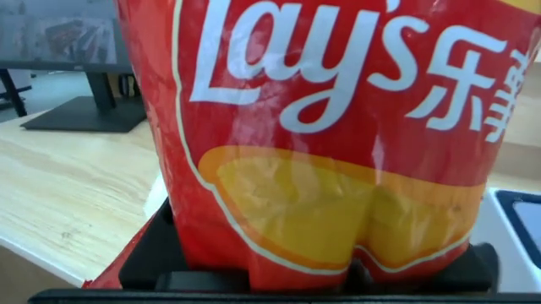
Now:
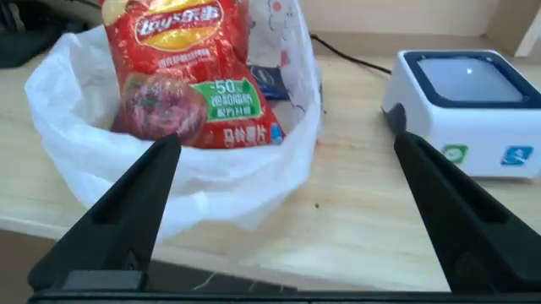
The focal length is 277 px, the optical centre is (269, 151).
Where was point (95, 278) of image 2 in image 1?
on the gripper
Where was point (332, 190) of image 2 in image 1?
out of view
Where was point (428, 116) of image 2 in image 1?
[532, 280]
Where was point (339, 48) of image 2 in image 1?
hidden
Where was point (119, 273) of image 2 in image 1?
on the gripper
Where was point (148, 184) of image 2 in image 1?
on the gripper
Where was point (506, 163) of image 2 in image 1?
out of view
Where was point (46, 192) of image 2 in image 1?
hidden
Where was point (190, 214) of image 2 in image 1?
out of view
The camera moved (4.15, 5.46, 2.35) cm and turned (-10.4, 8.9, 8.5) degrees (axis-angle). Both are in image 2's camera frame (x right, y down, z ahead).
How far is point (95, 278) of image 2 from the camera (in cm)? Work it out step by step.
Match in image 1: it moves with the camera, so can't triangulate
Estimated depth ~ 5.8 cm
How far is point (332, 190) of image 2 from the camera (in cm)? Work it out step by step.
Match in image 1: out of view, so can't triangulate
Estimated depth ~ 22.1 cm
